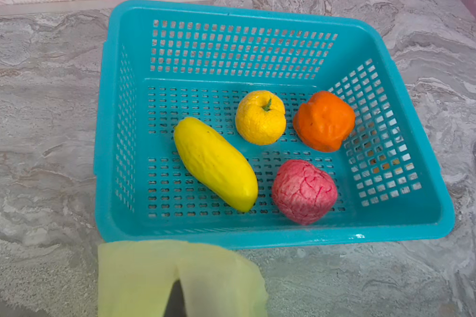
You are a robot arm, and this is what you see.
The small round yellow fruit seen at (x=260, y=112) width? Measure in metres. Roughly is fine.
0.06
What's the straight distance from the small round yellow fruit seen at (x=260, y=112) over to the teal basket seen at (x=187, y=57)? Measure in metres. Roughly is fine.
0.12
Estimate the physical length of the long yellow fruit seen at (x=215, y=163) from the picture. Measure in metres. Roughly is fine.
0.12
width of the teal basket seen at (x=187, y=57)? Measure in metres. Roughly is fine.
0.36
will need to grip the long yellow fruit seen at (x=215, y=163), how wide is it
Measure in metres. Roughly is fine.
0.05
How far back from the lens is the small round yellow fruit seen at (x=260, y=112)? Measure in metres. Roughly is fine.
0.40
